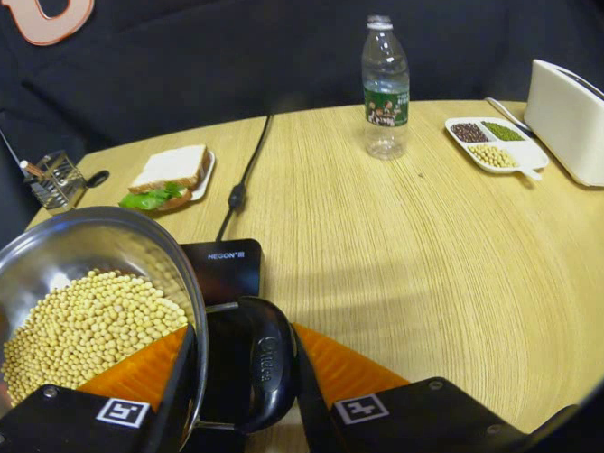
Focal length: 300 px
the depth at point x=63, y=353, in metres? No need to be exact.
Roughly 0.15 m from the viewpoint.
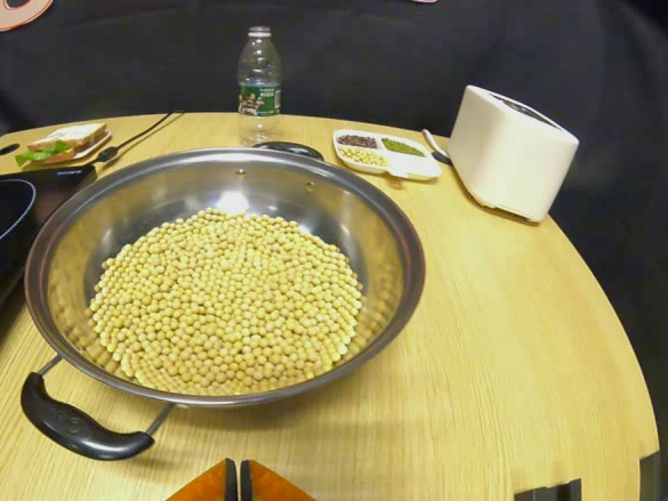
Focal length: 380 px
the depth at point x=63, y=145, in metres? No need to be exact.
Roughly 0.43 m from the viewpoint.
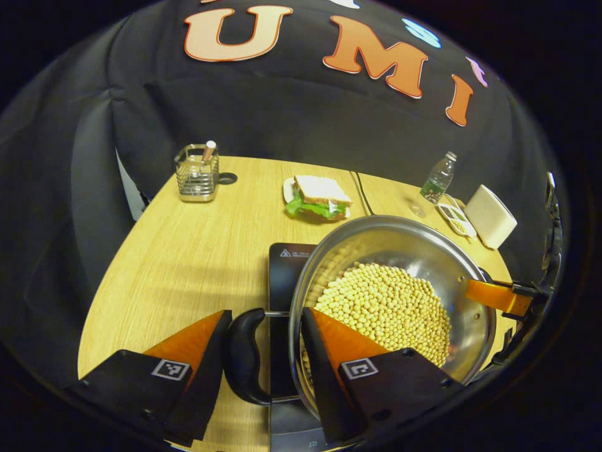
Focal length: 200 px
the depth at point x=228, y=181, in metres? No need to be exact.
Roughly 0.42 m from the viewpoint.
